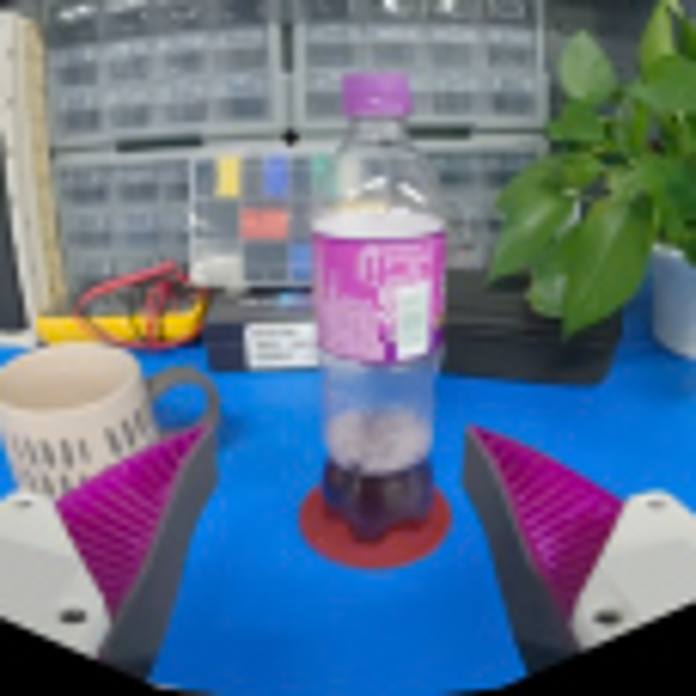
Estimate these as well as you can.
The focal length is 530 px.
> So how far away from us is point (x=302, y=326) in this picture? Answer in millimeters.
458 mm
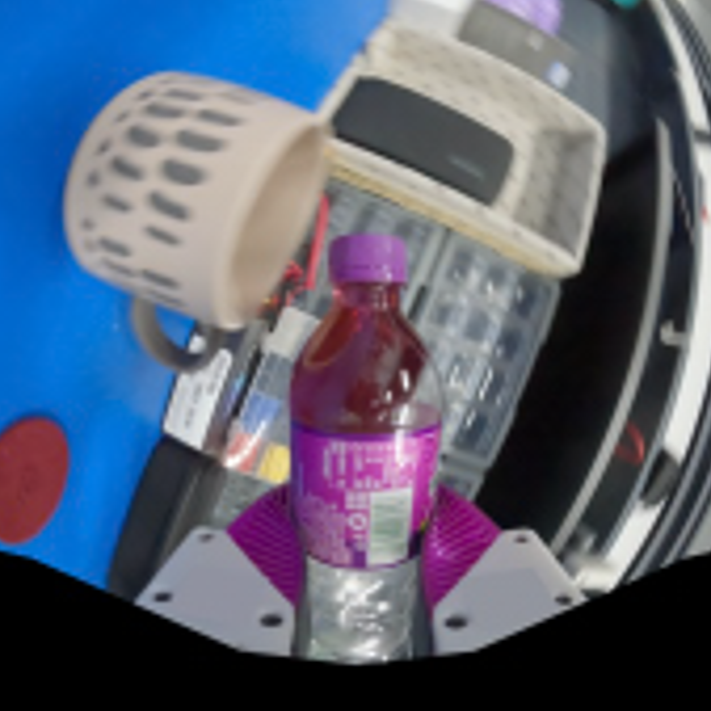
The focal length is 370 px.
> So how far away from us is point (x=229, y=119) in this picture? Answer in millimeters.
93 mm
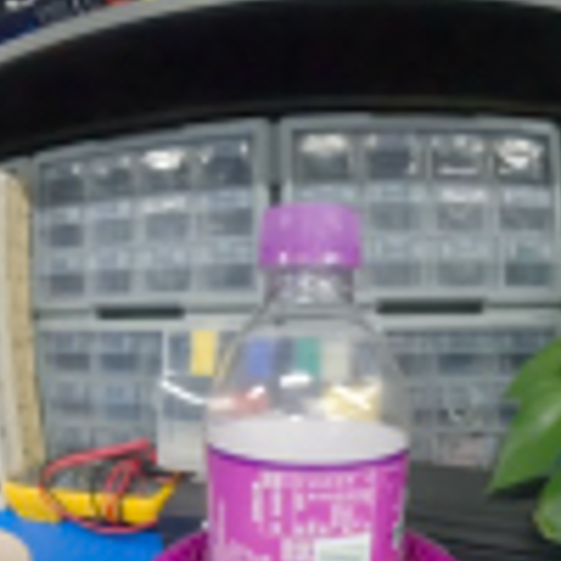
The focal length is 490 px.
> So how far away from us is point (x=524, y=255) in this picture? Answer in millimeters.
422 mm
